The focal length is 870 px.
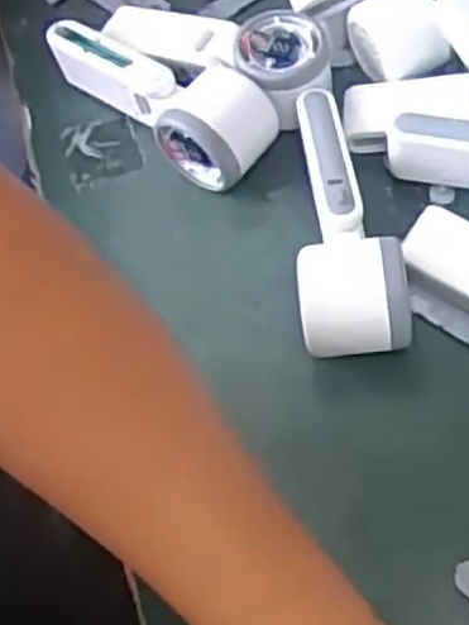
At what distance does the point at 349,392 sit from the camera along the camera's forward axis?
46.9 cm

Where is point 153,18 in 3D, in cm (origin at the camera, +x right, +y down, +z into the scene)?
(-5.4, -19.7, 57.9)

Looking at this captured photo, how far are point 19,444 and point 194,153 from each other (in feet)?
0.754

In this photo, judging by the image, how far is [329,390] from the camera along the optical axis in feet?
1.546

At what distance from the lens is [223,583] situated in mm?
336

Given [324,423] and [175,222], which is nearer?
[324,423]

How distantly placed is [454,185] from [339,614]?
26.7cm

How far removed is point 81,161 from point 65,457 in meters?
0.268

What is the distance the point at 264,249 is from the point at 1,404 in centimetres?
21.1

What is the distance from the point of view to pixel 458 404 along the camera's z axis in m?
0.452

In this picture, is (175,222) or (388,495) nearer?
(388,495)

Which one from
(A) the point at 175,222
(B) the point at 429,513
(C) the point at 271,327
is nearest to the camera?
(B) the point at 429,513

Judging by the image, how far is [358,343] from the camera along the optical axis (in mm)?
449

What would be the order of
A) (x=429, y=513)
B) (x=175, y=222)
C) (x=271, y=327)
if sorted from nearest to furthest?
1. (x=429, y=513)
2. (x=271, y=327)
3. (x=175, y=222)

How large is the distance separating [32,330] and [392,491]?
19.9 centimetres

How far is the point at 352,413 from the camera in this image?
1.521 ft

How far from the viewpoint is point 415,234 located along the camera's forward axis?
47.5 centimetres

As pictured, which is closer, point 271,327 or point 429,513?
point 429,513

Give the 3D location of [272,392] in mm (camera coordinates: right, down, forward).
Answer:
(21, 43, 476)

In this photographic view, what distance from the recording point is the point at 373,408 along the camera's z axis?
0.462 m

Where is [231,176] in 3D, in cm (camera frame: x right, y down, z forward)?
(-0.1, -8.0, 51.4)

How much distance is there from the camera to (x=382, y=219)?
1.672 feet

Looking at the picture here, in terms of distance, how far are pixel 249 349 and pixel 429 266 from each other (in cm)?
10.9
